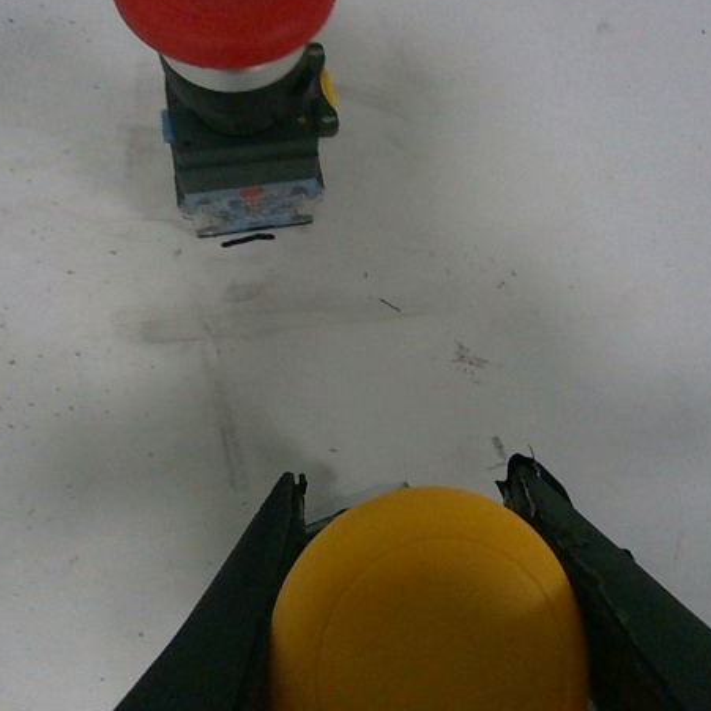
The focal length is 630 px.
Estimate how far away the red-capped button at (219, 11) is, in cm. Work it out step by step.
Real size ≈ 3.4 cm
Opposite edges: (120, 11), (330, 11)
Size in the image = 330 - 120 = 210 px
Depth = focal length × real size / size in the image = 630 × 3.4 / 210 = 10.2 cm
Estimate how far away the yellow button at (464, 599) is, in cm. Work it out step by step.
Real size ≈ 3.5 cm
Opposite edges: (278, 599), (573, 599)
Size in the image = 573 - 278 = 295 px
Depth = focal length × real size / size in the image = 630 × 3.5 / 295 = 7.5 cm
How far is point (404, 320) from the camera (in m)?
0.169
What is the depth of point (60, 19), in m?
0.185
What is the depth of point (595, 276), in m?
0.177
